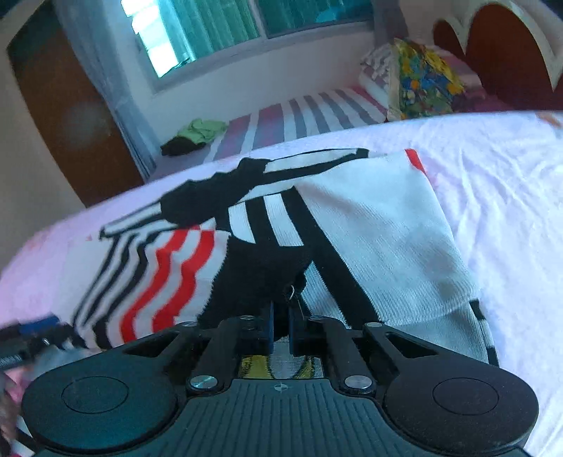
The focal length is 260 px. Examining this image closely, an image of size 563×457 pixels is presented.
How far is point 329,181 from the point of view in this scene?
246 millimetres

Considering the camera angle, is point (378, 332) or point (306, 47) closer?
point (378, 332)

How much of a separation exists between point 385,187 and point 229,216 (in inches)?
6.16

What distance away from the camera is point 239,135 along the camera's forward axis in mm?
1270

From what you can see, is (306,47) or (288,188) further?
(306,47)

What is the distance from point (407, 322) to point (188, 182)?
13.03 inches

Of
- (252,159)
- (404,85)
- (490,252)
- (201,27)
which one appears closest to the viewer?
(490,252)

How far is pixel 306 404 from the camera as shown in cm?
4.8

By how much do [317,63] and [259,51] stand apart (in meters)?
0.382

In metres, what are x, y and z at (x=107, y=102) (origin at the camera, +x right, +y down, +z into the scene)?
(-1.177, -0.940, 1.267)

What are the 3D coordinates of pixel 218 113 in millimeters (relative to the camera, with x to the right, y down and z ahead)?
(-439, -874, 1569)

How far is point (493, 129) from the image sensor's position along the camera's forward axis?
27.8cm

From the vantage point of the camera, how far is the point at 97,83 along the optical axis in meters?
1.162

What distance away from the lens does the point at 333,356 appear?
0.067 m

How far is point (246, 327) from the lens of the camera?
92mm

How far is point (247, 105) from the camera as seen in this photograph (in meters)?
1.551

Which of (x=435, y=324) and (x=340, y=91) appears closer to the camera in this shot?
(x=435, y=324)

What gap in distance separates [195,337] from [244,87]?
175.5 centimetres

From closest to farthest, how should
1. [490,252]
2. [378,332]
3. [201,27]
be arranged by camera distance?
[378,332] → [490,252] → [201,27]

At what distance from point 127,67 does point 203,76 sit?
0.573 metres

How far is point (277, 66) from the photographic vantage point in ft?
4.560

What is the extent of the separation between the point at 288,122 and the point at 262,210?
3.670 ft

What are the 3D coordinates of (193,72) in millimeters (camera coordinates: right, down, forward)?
(-595, -1133, 1387)
